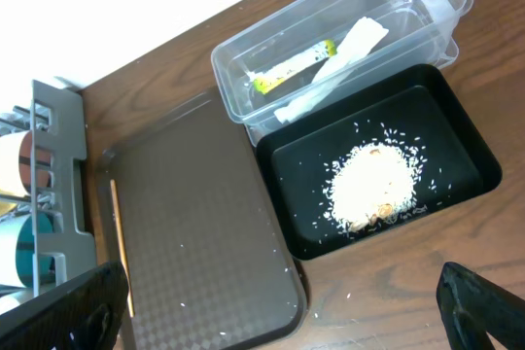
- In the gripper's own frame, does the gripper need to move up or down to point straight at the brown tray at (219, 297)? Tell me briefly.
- You'd move down.
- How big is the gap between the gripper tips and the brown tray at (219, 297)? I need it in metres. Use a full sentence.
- The distance separating the brown tray at (219, 297) from the fingertips is 0.405 m.
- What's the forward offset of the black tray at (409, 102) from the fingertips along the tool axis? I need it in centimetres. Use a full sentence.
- The approach depth from the fingertips to the black tray at (409, 102) is about 37.6 cm.
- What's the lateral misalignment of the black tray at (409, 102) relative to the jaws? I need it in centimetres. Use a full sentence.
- I need to move sideways to line up with the black tray at (409, 102), and the move is 18.4 cm to the right.
